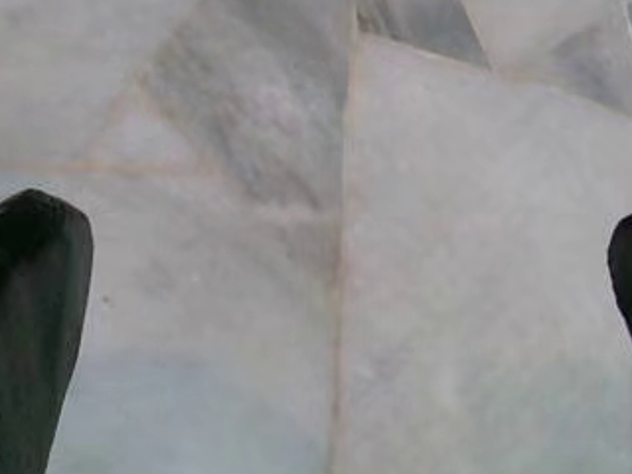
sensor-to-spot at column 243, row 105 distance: 65 centimetres.
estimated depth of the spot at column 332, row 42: 67 centimetres.
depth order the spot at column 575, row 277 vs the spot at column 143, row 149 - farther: The spot at column 575, row 277.
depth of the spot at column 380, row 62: 68 centimetres.
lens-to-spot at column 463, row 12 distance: 70 centimetres.
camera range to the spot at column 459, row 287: 71 centimetres.
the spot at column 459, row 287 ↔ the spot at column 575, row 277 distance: 12 centimetres.
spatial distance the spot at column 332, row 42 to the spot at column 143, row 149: 18 centimetres.
